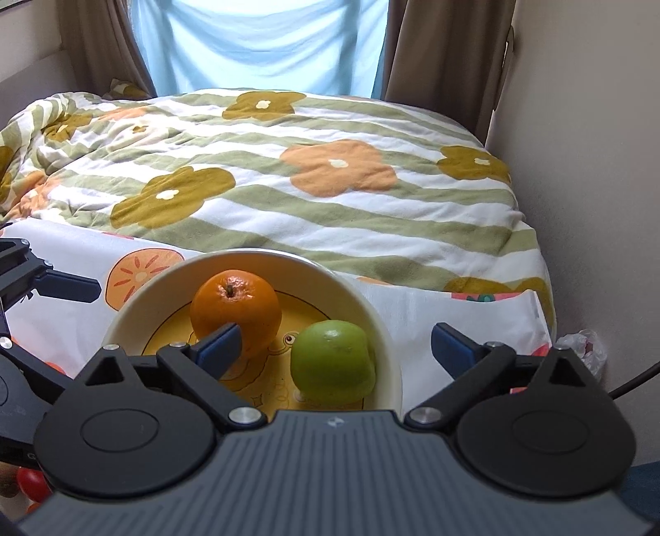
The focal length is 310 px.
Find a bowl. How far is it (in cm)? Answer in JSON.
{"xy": [154, 319], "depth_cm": 20.2}
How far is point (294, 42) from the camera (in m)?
1.147
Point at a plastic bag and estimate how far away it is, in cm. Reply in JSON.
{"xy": [585, 343], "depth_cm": 49.8}
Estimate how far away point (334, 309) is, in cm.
22.1
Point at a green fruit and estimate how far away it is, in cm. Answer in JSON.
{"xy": [333, 369], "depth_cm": 15.9}
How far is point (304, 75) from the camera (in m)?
1.263
